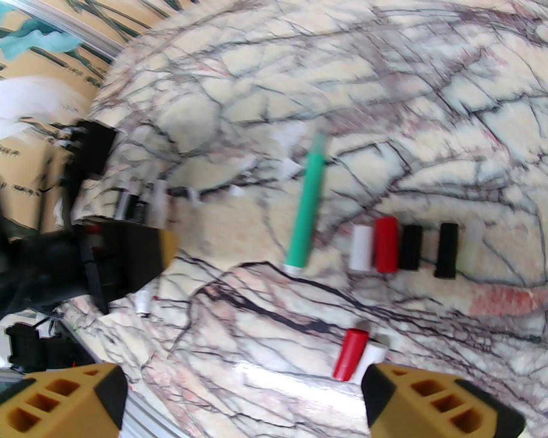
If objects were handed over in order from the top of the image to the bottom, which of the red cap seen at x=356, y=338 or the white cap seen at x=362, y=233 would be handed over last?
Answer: the red cap
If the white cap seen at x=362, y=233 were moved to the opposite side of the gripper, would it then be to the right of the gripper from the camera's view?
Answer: no
